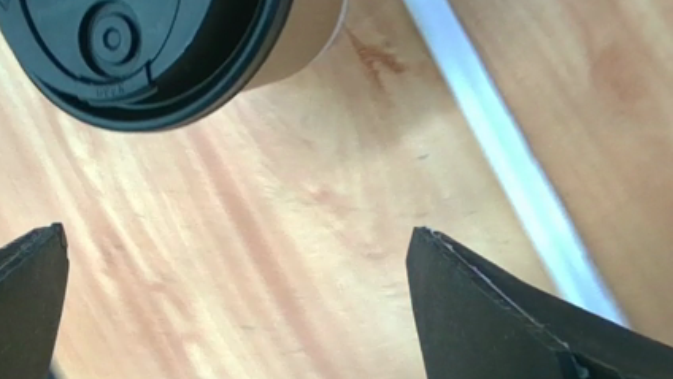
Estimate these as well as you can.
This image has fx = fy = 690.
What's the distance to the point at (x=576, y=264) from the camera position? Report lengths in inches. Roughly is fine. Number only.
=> 9
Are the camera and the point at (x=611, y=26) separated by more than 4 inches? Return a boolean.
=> true
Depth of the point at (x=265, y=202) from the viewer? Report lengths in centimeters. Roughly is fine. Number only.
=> 26
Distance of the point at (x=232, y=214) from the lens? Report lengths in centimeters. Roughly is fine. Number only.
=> 27
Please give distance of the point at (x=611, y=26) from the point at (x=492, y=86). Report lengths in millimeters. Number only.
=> 38
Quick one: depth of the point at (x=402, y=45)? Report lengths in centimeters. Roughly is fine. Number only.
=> 24
